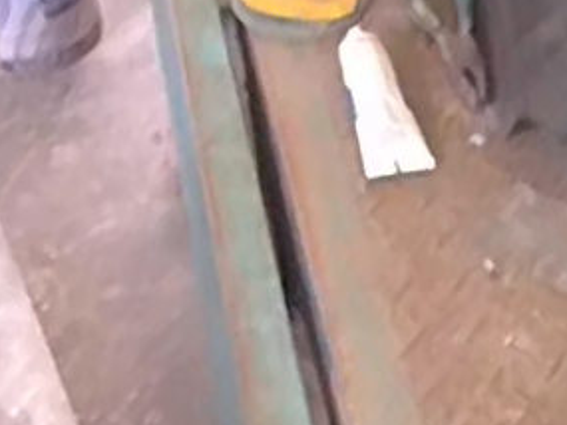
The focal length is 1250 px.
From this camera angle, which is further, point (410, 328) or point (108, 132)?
point (108, 132)

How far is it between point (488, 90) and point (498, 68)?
21 millimetres

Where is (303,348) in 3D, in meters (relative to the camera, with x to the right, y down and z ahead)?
(0.014, 0.092, 0.849)

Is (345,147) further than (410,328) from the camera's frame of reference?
Yes

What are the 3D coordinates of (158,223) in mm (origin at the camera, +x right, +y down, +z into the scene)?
(-194, 17, 1939)

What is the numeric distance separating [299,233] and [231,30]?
0.250 meters

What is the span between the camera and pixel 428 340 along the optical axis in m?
0.838

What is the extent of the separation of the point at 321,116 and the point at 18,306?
27.5cm

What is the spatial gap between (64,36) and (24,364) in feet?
4.684

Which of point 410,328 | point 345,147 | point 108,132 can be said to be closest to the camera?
point 410,328

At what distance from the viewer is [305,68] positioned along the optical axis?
1.027 m

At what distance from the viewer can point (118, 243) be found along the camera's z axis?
190.3cm

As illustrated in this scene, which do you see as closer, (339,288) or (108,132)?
(339,288)

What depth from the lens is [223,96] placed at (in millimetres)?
1016

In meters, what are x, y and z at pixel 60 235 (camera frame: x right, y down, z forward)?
(-0.340, 0.035, 1.911)

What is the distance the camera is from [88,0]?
2170 millimetres

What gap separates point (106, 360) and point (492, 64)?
0.926 m

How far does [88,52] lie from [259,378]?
149.0 centimetres

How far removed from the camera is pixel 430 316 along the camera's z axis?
0.853 m

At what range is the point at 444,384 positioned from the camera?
0.812 m

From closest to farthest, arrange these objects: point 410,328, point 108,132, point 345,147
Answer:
point 410,328 < point 345,147 < point 108,132

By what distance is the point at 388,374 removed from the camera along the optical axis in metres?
0.817

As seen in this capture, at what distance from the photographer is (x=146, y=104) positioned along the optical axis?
83.76 inches
